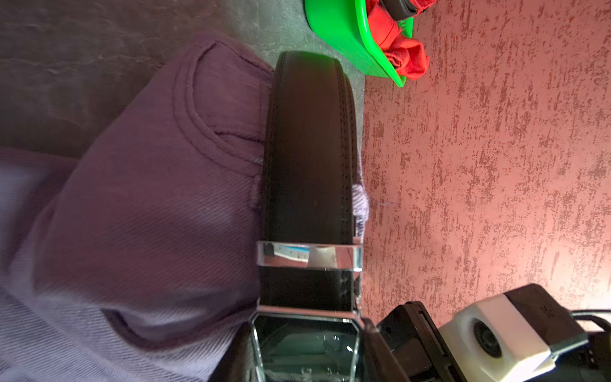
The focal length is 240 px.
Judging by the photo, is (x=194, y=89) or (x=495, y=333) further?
(x=495, y=333)

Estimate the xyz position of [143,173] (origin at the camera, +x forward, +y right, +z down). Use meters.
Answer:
(0.094, -0.064, -0.006)

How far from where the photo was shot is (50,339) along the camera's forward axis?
114 mm

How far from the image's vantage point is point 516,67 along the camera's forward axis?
513 mm

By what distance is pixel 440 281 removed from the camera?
65.2 cm

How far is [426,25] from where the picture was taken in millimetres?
582

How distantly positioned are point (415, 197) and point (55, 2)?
0.69m

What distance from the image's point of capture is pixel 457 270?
2.057 feet

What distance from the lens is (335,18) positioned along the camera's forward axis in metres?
0.32

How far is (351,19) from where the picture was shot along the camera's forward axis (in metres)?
0.31

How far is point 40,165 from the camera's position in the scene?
125 mm

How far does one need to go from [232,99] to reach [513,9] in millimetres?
689

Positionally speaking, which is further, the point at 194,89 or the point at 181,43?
the point at 181,43

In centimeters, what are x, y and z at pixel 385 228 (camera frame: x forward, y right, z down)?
(70.3, 23.7, 10.5)

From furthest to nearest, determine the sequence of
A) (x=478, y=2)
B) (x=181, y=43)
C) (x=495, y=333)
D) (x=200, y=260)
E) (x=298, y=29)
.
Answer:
(x=478, y=2) → (x=298, y=29) → (x=181, y=43) → (x=495, y=333) → (x=200, y=260)

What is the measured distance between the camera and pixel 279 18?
0.30m

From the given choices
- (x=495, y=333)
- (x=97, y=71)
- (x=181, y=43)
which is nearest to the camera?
(x=495, y=333)

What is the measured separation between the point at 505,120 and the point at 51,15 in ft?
2.34

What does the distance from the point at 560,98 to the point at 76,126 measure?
755 mm

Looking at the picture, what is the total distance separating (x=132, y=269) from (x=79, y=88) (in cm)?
12.9

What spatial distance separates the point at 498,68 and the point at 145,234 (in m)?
0.71

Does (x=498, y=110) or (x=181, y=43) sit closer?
(x=181, y=43)

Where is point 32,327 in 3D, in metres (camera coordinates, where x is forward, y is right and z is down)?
(0.112, -0.129, 0.061)
